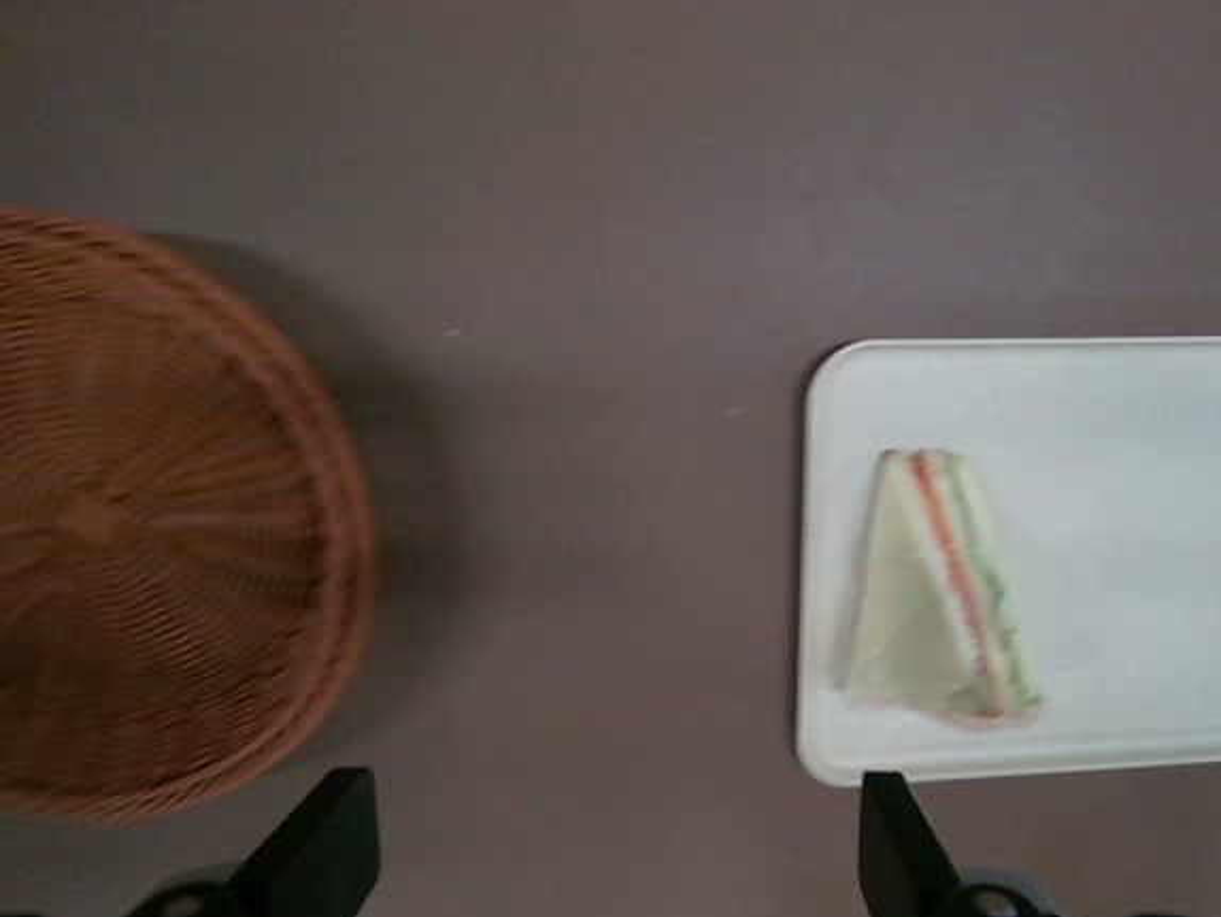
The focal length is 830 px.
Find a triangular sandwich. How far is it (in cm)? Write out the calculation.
Position in the image: (941, 594)
Endpoints: (942, 718), (962, 459)
Apparent size = √((962 - 942)² + (718 - 459)²) = 260 px
Actual size ≈ 15.0 cm
Depth = focal length × actual size / apparent size = 830 × 15.0 / 260 = 47.9 cm
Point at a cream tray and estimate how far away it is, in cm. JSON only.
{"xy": [1192, 530], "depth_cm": 48.6}
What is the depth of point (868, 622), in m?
0.475
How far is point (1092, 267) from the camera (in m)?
0.440
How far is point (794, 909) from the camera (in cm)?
53.4
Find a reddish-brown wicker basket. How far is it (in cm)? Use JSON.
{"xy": [149, 549], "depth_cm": 42.1}
